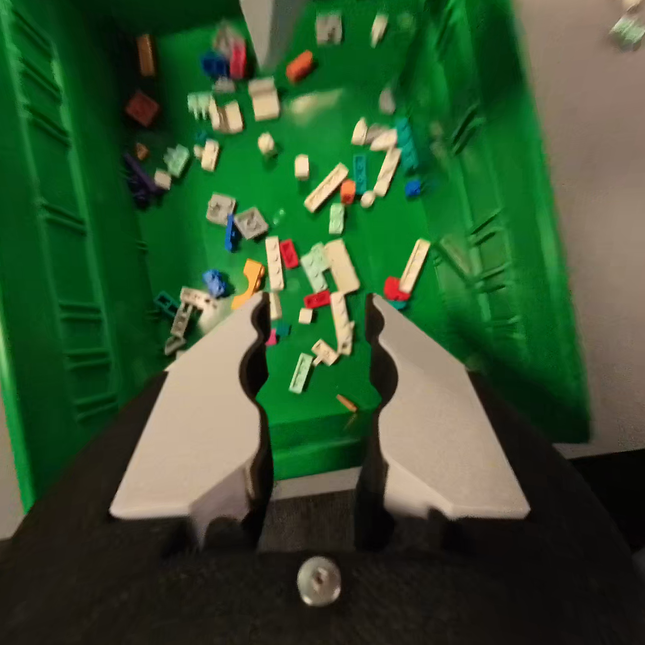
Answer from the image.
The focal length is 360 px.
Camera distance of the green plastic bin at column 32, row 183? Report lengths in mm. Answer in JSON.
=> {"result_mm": 165}
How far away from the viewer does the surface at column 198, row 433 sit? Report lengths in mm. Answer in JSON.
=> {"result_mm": 76}
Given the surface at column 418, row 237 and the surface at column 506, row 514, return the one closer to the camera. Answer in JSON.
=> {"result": "surface at column 506, row 514"}
